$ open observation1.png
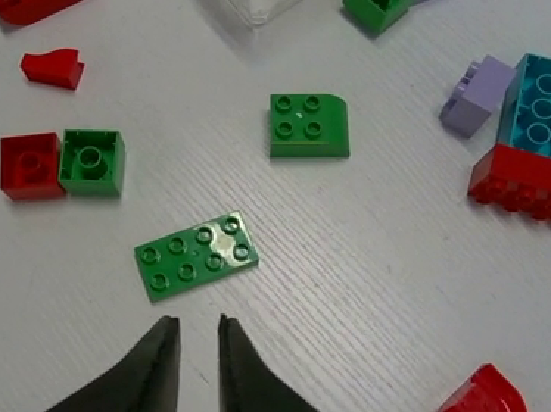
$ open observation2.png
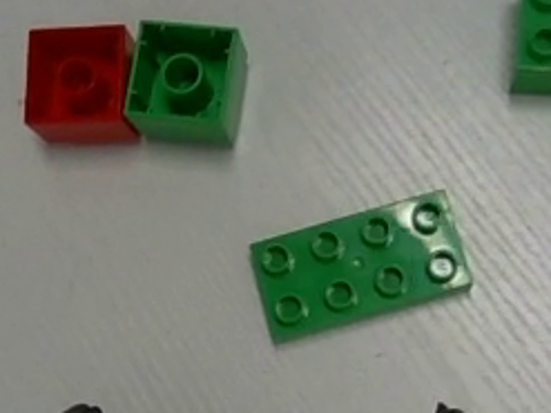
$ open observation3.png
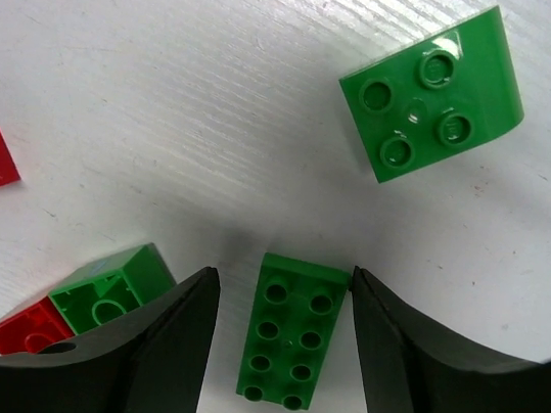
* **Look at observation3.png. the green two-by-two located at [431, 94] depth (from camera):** 10.2 cm
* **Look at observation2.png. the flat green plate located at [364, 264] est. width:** 3.2 cm
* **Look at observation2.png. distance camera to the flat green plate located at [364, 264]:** 27.1 cm
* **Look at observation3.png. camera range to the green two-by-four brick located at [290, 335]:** 15.2 cm
